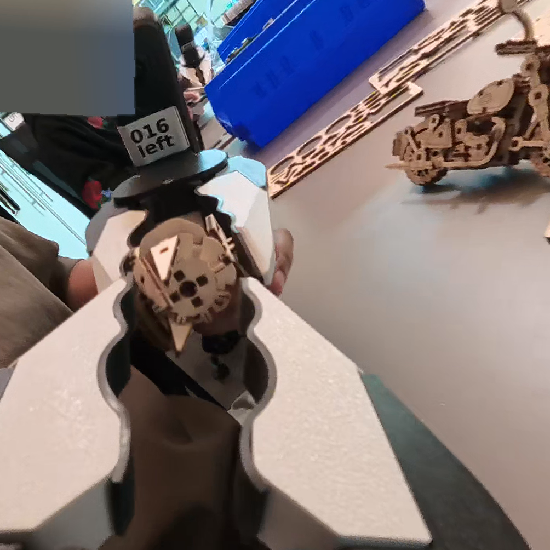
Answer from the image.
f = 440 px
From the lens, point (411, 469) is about 7.5 cm away.
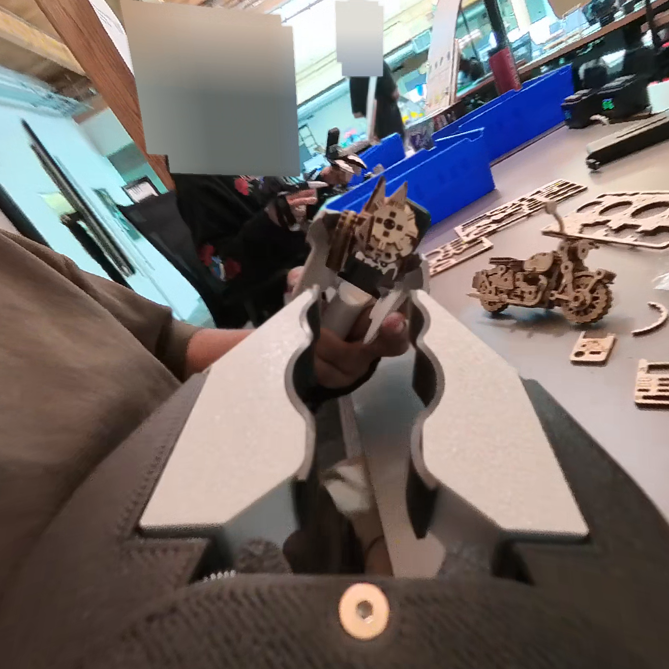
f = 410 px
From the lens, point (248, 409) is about 8.6 cm away.
